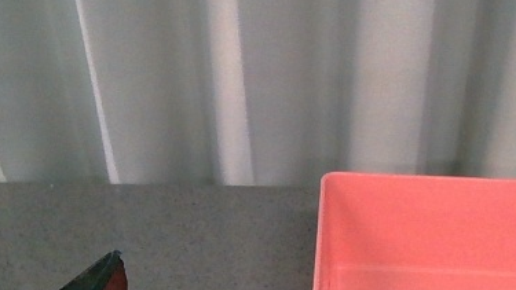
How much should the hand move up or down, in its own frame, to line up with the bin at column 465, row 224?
down by 240 millimetres
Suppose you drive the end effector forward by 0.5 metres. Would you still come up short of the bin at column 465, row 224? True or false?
false
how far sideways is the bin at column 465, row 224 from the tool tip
right by 141 millimetres
